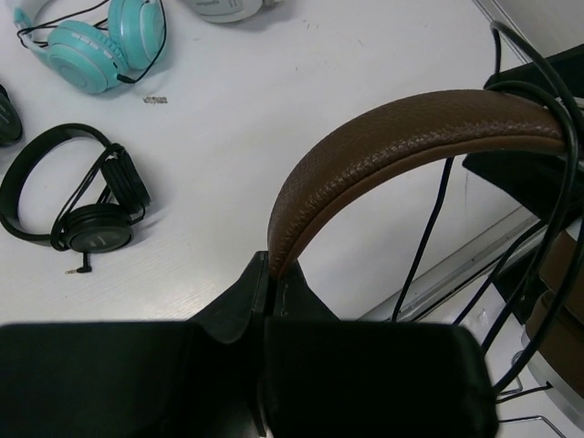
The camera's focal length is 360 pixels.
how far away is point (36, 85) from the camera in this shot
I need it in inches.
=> 18.2in.
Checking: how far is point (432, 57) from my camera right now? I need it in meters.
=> 0.563m.
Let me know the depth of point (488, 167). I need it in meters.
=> 0.208m.
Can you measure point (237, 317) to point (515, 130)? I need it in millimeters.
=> 84mm.
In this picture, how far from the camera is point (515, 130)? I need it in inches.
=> 3.6in.
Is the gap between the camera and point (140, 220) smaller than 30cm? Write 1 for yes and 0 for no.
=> 0
